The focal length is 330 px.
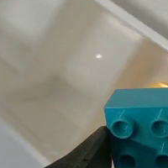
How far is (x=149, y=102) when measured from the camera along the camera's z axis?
0.432ft

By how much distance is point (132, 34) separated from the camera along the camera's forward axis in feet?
1.157

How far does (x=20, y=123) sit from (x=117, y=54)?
0.399 feet

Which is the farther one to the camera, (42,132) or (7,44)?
(7,44)

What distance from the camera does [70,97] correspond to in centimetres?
38.4

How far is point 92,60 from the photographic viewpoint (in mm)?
373

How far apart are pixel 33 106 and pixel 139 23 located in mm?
164

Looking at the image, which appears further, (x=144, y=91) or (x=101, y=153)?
(x=144, y=91)

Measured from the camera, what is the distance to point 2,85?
380 mm

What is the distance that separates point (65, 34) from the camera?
345mm

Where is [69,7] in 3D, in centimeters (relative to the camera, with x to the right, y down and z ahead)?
(-1.3, -7.2, 32.6)

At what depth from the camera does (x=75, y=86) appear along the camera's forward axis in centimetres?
38.1

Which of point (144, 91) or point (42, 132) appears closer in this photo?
point (144, 91)

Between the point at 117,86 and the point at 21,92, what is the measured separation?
9.8 cm

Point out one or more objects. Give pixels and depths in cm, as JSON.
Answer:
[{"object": "small cyan-blue studded brick", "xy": [146, 121], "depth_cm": 12.9}]

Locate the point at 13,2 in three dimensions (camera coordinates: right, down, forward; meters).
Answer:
(-0.083, -0.099, 0.430)

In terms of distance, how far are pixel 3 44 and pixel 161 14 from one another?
0.201 meters

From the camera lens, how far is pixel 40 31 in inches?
16.09
